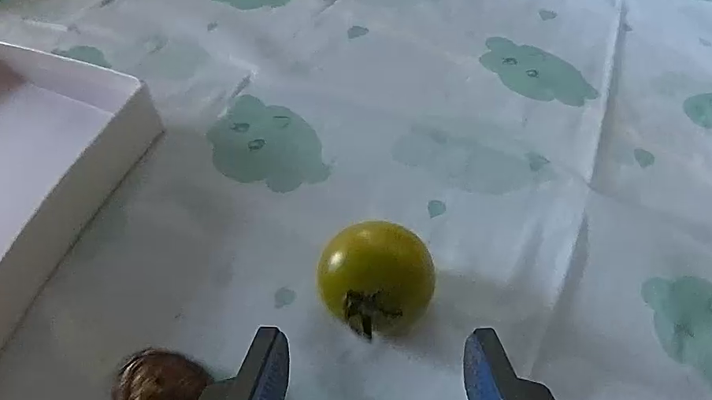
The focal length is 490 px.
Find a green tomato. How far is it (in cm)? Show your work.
Pixel: (376, 279)
Edges: (328, 241), (424, 312)
Size in pixels = √((424 − 328)² + (312 − 241)²) = 119 px
True size ≈ 3.7 cm
Depth = focal length × true size / size in pixels = 490 × 3.7 / 119 = 15.2 cm
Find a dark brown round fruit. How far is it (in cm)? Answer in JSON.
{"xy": [158, 391], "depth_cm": 12.5}
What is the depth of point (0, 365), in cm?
15.0
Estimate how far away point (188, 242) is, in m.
0.183
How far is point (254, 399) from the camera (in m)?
0.089
